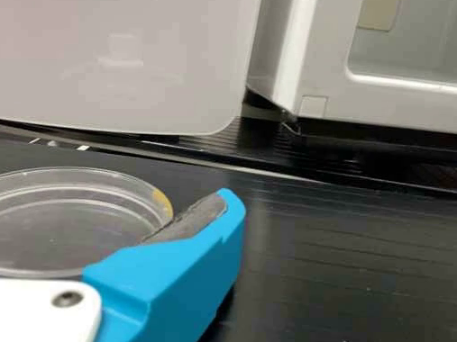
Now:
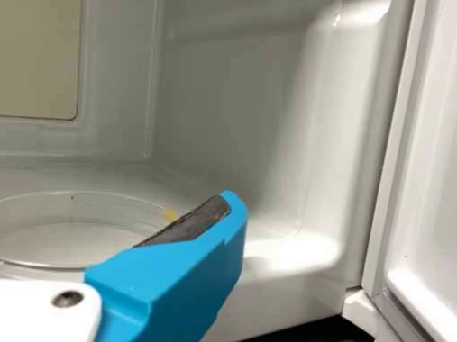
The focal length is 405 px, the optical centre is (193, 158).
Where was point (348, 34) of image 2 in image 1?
out of view
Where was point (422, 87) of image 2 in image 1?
out of view
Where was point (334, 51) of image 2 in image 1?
out of view
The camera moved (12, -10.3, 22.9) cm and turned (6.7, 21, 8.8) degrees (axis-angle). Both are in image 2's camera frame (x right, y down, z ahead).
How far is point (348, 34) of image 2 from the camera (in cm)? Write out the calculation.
In image 1: out of view, so can't triangulate
Depth ≈ 21.6 cm
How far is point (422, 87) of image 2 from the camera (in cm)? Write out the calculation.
In image 1: out of view, so can't triangulate
Depth ≈ 19.4 cm
